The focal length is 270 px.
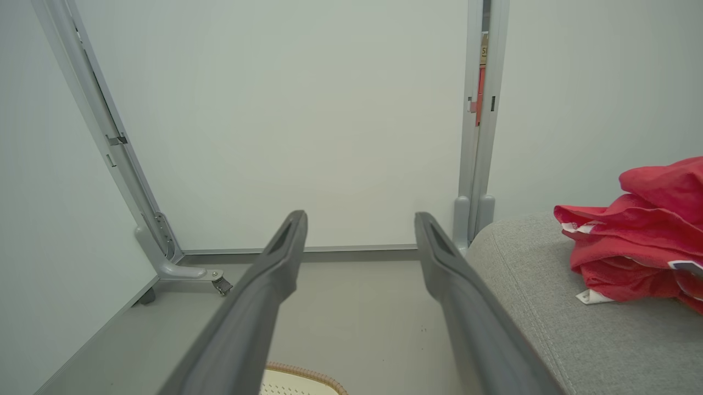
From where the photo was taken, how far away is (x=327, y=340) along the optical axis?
25.51 inches

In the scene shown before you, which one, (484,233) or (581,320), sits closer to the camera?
(581,320)

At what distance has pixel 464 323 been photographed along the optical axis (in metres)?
0.066

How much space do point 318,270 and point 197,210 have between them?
43.6 centimetres

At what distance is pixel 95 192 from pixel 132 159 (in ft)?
0.585

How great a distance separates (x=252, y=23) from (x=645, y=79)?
0.906 metres

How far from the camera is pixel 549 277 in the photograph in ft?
1.027

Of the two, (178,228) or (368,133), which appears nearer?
(368,133)

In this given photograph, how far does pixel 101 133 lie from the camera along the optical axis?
0.672 metres

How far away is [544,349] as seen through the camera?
0.839 ft

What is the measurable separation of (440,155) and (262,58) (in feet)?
1.672

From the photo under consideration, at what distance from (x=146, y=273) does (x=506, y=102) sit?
3.568 feet

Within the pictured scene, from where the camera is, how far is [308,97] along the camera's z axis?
68.0 centimetres

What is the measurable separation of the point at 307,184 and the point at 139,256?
53.0cm

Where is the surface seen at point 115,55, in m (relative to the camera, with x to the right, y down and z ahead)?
(-0.618, -0.371, 0.675)

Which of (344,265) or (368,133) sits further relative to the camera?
(344,265)

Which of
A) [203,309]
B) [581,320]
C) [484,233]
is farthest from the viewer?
[203,309]

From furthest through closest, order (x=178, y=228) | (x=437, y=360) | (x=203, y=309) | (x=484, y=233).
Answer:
(x=178, y=228)
(x=203, y=309)
(x=437, y=360)
(x=484, y=233)

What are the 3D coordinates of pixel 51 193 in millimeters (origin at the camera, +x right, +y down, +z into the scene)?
(-653, -7, 555)

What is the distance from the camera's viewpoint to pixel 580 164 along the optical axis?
2.185ft

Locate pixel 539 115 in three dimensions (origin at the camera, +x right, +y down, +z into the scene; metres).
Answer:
(0.453, -0.196, 0.633)

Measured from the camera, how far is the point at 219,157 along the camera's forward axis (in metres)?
0.774

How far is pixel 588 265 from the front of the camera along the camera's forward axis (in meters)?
0.268
